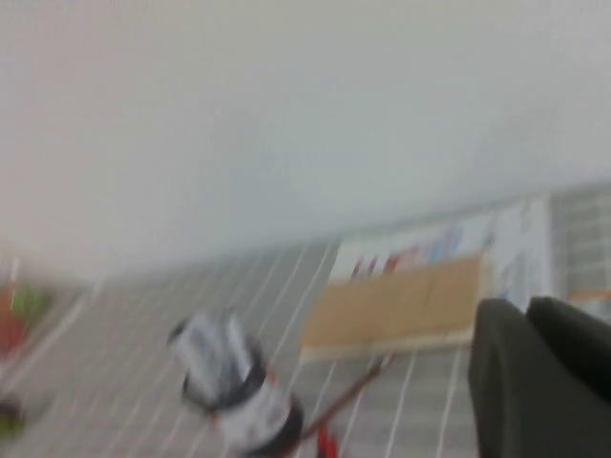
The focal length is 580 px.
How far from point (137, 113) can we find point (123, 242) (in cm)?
30.6

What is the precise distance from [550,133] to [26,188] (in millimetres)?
812

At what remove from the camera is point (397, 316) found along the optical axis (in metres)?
0.60

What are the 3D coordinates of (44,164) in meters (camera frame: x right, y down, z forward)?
(-0.401, -0.113, 0.921)

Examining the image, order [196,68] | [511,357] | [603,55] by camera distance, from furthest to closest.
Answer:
[196,68] > [603,55] > [511,357]

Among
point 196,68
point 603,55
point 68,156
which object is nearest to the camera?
point 603,55

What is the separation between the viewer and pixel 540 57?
22.20 inches

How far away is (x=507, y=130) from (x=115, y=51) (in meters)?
0.48

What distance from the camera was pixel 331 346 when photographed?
62.0cm

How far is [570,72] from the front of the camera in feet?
1.85

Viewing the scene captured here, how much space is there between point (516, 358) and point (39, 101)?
0.86 meters

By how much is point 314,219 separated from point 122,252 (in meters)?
0.41

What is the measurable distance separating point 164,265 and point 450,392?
2.051 ft

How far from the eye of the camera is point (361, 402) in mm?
557

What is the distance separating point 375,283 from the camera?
2.202ft

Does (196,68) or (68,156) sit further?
(68,156)

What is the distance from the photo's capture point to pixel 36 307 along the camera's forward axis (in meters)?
1.17

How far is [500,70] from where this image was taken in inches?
22.99

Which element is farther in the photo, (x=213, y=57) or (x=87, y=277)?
(x=87, y=277)

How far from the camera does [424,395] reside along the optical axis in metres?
0.53

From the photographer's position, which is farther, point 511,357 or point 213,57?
point 213,57

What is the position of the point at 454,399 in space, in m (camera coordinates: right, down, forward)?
(0.137, 0.143, 0.507)

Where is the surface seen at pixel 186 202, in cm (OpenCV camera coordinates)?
(-17.0, -5.0, 88.1)
